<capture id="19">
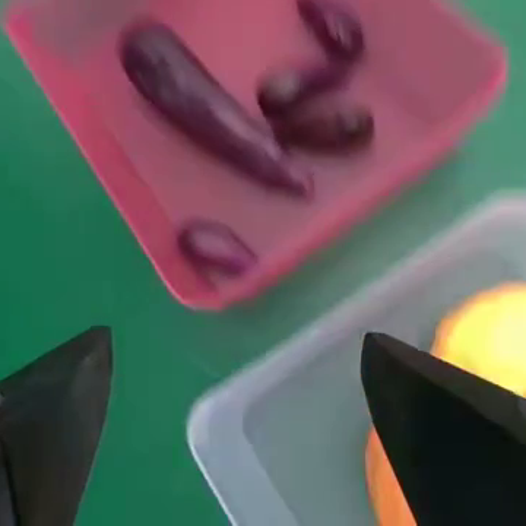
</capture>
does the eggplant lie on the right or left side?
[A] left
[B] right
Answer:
A
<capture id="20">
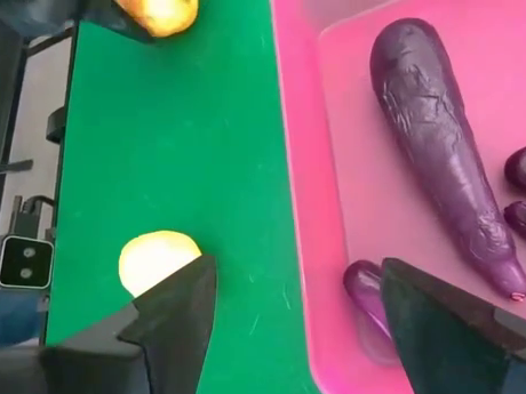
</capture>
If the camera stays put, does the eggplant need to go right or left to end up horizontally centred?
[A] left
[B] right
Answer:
A
